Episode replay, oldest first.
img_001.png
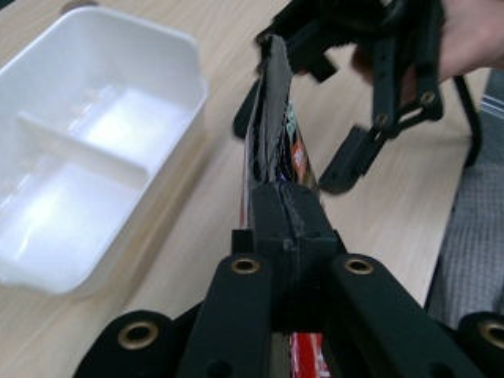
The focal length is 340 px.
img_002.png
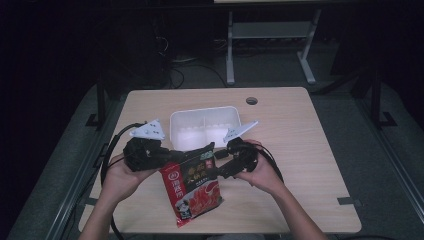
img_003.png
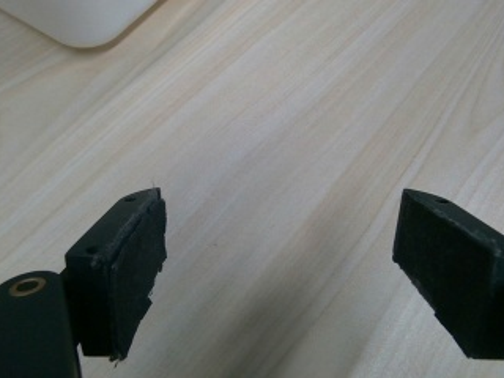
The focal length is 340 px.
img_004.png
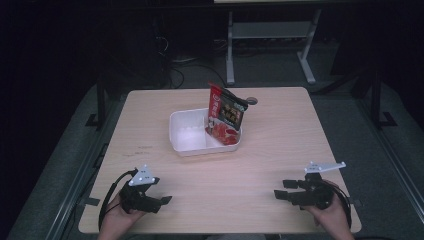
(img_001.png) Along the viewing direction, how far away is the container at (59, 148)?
31.2 cm, roughly.
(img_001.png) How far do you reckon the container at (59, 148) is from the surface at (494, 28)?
Looks like 34.8 cm.
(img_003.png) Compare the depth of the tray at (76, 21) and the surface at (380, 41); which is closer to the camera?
Closer: the tray at (76, 21)
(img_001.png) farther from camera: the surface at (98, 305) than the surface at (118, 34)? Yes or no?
No
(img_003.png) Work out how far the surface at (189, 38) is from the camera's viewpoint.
It's roughly 19.0 cm from the lens.
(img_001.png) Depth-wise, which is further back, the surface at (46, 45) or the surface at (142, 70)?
The surface at (142, 70) lies farther out.
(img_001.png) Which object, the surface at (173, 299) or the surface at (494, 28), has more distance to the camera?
Probably the surface at (173, 299).
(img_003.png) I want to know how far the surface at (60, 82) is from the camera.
That's 17.5 cm.
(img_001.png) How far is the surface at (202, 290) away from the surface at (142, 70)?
Approximately 23.1 cm.
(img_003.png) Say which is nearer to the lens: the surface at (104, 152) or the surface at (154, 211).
The surface at (154, 211), by the look of it.
